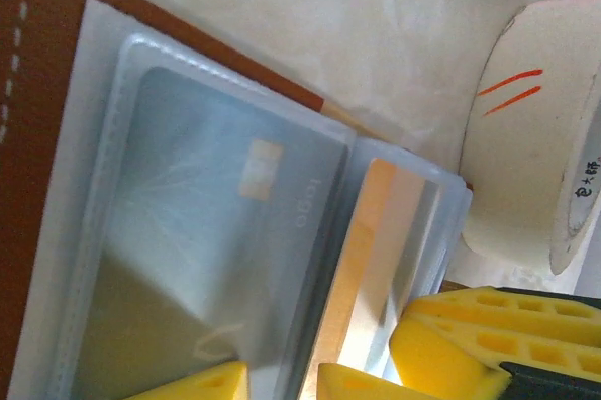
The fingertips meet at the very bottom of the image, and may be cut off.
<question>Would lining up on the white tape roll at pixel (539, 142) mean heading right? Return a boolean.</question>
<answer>true</answer>
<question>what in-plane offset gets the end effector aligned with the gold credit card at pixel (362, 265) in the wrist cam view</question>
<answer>In the wrist camera view, aligning the jaws with the gold credit card at pixel (362, 265) takes a move of 21 mm right and 20 mm up.</answer>
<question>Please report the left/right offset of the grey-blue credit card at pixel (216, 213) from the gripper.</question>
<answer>In the left-right direction, the grey-blue credit card at pixel (216, 213) is displaced from the claw by 12 mm left.</answer>
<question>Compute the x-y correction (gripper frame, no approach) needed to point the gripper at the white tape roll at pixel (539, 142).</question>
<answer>The sideways and vertical offset from the gripper's axis to the white tape roll at pixel (539, 142) is 90 mm right and 41 mm up.</answer>
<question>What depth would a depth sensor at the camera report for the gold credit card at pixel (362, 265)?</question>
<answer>The gold credit card at pixel (362, 265) sits 104 mm from the camera.</answer>
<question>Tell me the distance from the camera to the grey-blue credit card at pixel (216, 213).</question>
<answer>In camera coordinates, the grey-blue credit card at pixel (216, 213) has a depth of 72 mm.</answer>
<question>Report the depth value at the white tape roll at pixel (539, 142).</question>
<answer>The white tape roll at pixel (539, 142) is at a depth of 138 mm.</answer>
